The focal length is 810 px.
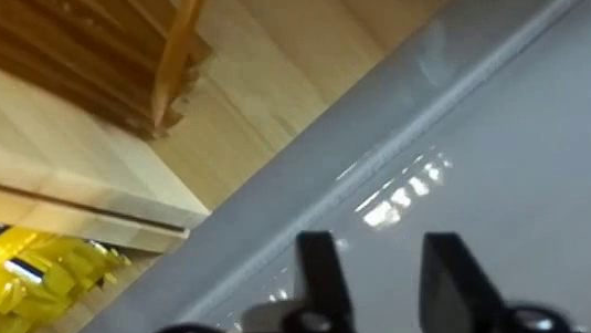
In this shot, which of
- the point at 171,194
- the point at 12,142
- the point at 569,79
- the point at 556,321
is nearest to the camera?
the point at 556,321

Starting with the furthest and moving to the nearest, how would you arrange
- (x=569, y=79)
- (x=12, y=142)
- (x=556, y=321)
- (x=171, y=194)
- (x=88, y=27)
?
1. (x=569, y=79)
2. (x=171, y=194)
3. (x=88, y=27)
4. (x=12, y=142)
5. (x=556, y=321)

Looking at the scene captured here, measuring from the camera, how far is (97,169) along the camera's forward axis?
0.635 ft

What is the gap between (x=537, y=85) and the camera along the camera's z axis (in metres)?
0.279

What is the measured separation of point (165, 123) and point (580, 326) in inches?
6.60

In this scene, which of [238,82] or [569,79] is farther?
[569,79]

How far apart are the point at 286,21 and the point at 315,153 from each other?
5.7 centimetres

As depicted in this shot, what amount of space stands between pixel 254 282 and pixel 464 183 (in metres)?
0.084

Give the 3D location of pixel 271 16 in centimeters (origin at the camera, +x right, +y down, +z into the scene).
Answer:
(-0.8, -4.5, 24.6)

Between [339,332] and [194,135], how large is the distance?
0.134 meters

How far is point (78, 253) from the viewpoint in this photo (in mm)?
208

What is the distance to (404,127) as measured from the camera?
0.285m

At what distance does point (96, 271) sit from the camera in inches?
8.44

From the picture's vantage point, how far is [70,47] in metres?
0.187

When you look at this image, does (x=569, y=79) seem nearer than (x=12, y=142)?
No

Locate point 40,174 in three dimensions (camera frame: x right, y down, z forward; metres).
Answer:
(-0.055, 0.002, 0.170)

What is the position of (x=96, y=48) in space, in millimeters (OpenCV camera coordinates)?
(-49, -29, 196)

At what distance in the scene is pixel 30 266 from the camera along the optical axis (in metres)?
0.204

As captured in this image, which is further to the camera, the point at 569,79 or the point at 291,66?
the point at 569,79

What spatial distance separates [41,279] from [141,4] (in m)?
0.076

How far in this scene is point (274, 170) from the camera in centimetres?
28.9

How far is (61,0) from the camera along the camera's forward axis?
17.7cm

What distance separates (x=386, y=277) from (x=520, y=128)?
0.070 m
